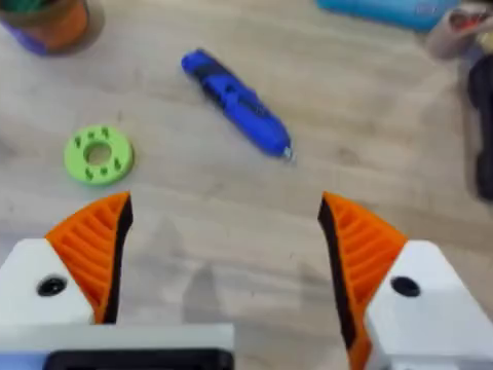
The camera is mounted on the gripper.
How long does the screwdriver measure from end to end? Use a full sentence.
The object referred to as the screwdriver is roughly 0.213 m long.
How wide do my fingers need to spread to hold the screwdriver? Use a full sentence.
The true width of the screwdriver is 0.053 m.
Straight-line distance, the bucket located at (41, 21) to the disc located at (100, 154)? Use a full sentence.
Going straight from the bucket to the disc covers 0.193 m.
Estimate the distance between the camera and the disc. Use a full sentence.
The distance between the lens and the disc is 0.528 m.
